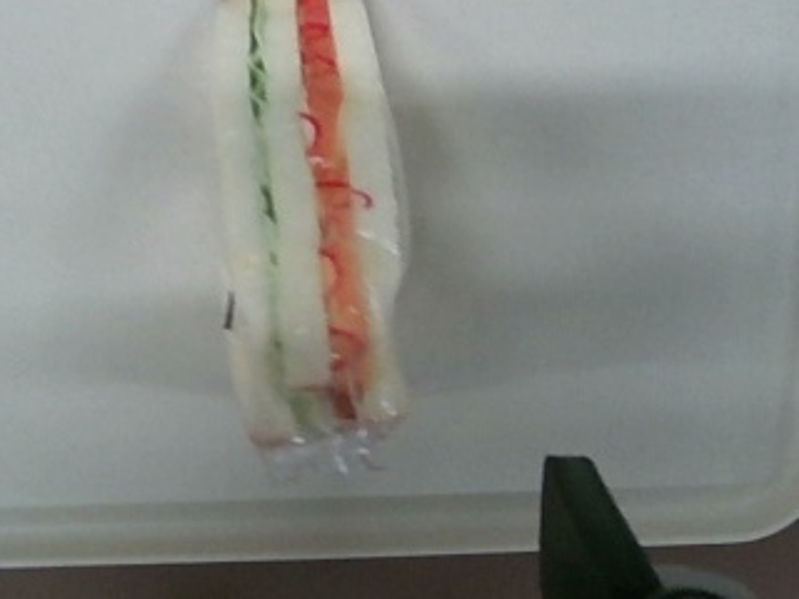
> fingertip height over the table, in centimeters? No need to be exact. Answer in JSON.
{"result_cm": 18}
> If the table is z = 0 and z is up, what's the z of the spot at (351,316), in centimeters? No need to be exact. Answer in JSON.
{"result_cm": 9}
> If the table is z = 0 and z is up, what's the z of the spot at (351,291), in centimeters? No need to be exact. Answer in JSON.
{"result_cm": 9}
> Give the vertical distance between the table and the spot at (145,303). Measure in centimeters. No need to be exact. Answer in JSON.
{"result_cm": 0}
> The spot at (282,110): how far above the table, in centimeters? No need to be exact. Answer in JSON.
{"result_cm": 4}
